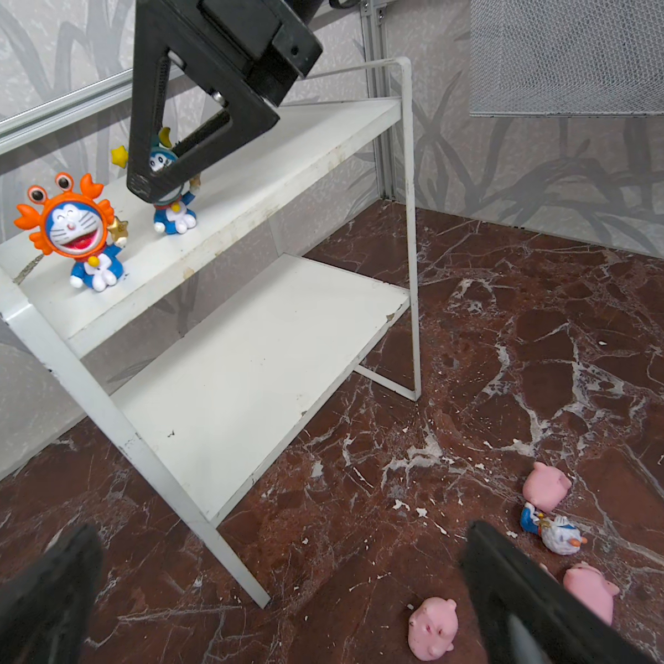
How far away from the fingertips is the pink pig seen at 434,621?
My estimate: 296 millimetres.
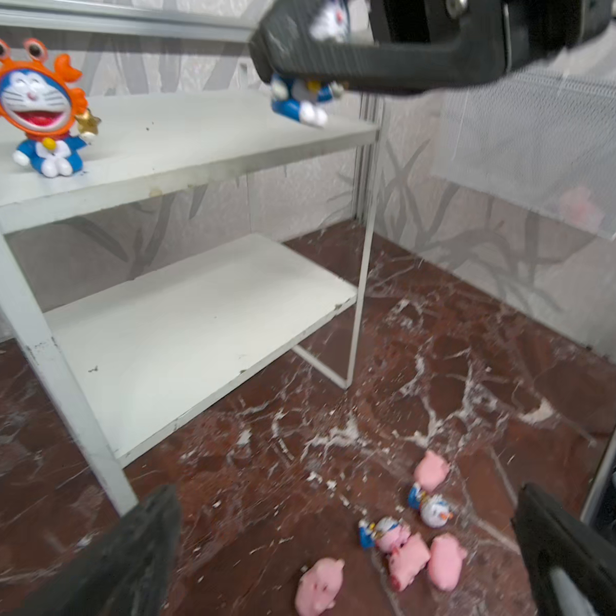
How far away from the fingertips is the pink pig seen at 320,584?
My estimate: 281 millimetres.
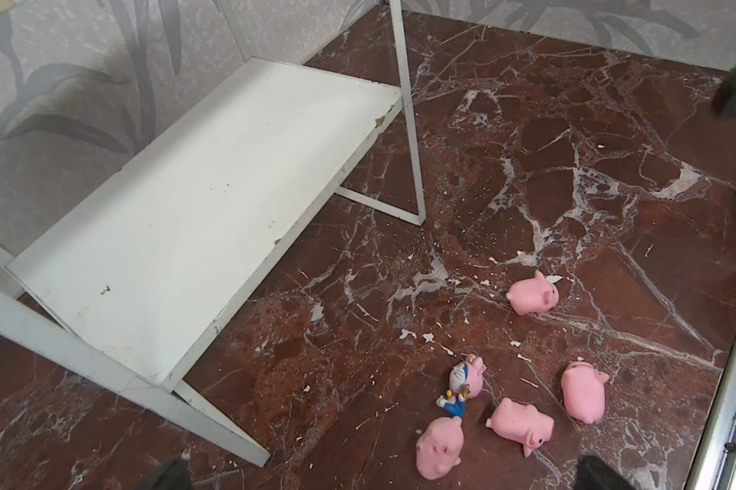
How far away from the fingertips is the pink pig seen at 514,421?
My estimate: 248 millimetres.
